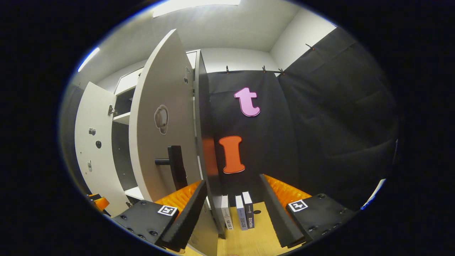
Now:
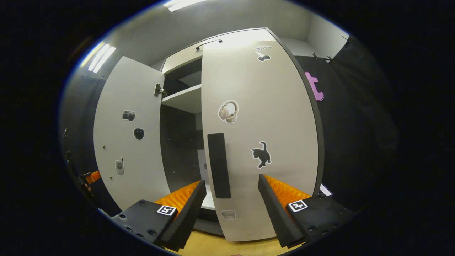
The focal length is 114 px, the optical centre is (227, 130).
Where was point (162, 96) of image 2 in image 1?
[114, 115]
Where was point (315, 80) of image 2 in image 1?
[254, 95]
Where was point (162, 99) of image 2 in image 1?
[113, 118]
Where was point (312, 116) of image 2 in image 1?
[190, 138]
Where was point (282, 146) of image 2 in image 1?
hidden
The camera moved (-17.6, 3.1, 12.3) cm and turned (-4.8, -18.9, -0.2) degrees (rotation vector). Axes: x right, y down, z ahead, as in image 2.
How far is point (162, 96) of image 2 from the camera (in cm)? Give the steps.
In image 1: (114, 115)
Lens distortion: too large to triangulate
Estimated depth ≈ 41.1 cm
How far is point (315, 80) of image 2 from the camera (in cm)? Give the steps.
In image 1: (254, 95)
Lens distortion: too large to triangulate
Estimated depth ≈ 60.8 cm
